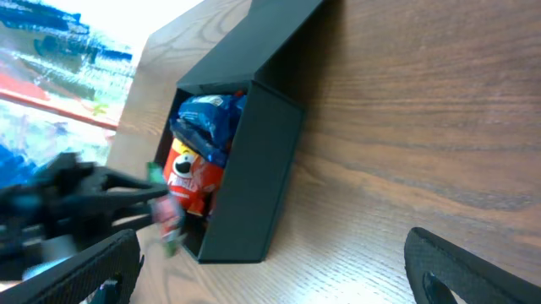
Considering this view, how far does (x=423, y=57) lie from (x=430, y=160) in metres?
0.090

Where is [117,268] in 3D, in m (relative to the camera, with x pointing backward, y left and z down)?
(-0.085, 0.047, 0.037)

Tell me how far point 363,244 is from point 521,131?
0.131 meters

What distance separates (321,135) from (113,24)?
4.023 feet

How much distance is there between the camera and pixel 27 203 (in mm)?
232

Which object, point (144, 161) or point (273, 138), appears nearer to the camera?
point (273, 138)

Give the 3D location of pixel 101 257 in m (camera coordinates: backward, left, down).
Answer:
(-0.078, 0.048, 0.031)

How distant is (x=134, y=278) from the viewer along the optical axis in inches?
3.79

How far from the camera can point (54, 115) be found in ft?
3.615

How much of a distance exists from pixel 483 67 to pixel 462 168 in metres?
0.074

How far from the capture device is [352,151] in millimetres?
254

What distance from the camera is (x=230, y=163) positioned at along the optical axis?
0.256 metres

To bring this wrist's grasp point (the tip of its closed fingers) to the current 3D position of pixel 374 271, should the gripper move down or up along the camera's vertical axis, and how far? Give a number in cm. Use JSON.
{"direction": "down", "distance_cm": 5.9}

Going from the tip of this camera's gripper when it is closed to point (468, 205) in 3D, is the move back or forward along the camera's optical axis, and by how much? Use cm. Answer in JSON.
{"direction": "forward", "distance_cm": 8.4}

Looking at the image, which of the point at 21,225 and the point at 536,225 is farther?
the point at 21,225

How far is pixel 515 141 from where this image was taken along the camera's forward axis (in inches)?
6.69

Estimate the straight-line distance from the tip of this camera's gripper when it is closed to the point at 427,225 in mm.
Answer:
152

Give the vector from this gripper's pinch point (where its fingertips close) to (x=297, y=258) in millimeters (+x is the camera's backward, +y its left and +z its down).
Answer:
(-174, -29, 71)

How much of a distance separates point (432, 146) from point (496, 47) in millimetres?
79

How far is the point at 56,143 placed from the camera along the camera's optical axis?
112.2 centimetres

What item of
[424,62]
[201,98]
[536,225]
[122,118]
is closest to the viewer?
[536,225]

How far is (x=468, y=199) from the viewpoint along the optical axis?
180mm

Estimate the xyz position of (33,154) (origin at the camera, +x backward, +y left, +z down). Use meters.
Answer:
(-1.084, 0.937, 0.014)

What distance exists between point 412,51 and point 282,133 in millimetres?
141

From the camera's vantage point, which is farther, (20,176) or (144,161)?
(20,176)

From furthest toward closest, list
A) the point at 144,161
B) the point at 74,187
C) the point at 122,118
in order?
1. the point at 122,118
2. the point at 144,161
3. the point at 74,187

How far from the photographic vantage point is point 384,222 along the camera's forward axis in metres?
0.217
